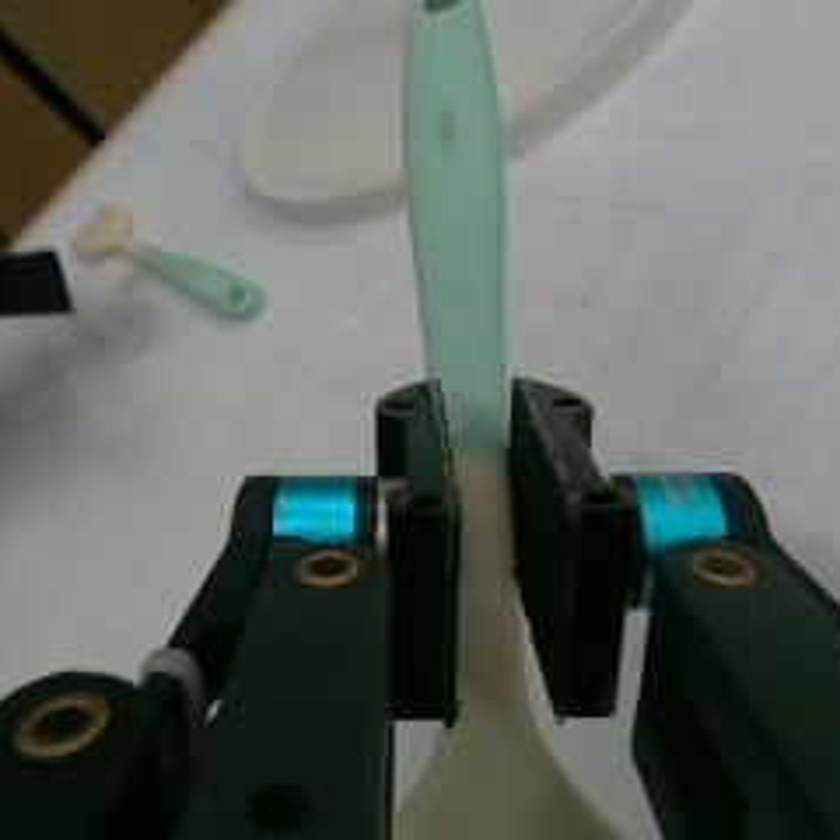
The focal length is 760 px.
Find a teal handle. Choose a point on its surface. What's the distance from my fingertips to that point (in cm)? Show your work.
Where the fingertips would meet: pixel (460, 462), depth ≈ 11.2 cm
Teal handle: pixel (453, 113), depth ≈ 12.4 cm
Forward = object depth - fingertip depth = 12.4 - 11.2 = 1.2 cm
Right of the fingertips ≈ 0.0 cm
Down from the fingertips ≈ -5.6 cm
Straight-line distance = sqrt(forward^2 + right^2 + down^2) = sqrt(1.2^2 + 0.0^2 + (-5.6)^2) = 5.7 cm
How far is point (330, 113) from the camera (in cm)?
29.9
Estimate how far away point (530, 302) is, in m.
0.194
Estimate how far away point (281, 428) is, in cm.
22.2
